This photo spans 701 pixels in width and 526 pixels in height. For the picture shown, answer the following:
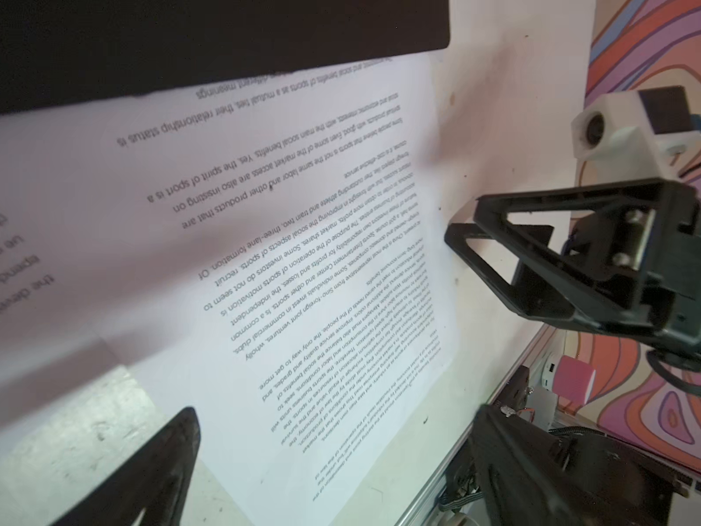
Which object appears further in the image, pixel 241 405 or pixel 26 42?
pixel 241 405

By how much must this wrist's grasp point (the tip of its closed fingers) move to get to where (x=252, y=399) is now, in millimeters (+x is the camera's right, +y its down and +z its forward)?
(-43, 14, 51)

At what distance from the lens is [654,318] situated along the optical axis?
0.490ft

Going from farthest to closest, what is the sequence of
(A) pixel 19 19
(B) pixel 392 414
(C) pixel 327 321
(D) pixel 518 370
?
(D) pixel 518 370 → (B) pixel 392 414 → (C) pixel 327 321 → (A) pixel 19 19

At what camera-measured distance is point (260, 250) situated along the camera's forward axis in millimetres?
133

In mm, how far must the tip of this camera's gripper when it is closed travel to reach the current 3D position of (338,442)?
119

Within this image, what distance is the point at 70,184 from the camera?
86 mm

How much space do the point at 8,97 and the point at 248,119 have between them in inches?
2.70

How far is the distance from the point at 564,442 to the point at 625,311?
0.837ft

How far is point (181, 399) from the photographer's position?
0.400ft

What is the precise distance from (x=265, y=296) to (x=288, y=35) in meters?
0.107

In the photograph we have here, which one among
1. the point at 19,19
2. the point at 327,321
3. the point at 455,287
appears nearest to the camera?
the point at 19,19

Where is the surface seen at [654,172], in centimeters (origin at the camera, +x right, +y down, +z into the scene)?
(17.5, -4.9, 18.0)

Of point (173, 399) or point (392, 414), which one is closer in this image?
point (173, 399)

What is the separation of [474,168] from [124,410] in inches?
10.37

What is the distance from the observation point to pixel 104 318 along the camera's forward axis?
98 millimetres

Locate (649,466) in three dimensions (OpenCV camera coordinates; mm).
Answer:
(281, 179, 299)

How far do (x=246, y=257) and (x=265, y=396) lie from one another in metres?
0.070

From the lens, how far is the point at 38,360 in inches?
3.50

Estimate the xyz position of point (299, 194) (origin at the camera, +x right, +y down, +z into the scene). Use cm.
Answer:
(-2.5, -3.1, 14.1)

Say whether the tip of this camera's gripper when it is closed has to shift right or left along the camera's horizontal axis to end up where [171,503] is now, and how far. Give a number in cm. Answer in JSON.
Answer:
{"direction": "left", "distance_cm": 4.2}

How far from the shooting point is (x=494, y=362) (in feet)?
1.195

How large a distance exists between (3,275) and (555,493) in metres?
0.151

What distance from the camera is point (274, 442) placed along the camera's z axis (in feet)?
0.528

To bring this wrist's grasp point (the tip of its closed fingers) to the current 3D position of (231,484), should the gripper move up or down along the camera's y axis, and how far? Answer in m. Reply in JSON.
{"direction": "down", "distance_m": 0.056}

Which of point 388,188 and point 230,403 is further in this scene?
point 388,188

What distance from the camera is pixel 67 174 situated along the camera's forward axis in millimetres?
85
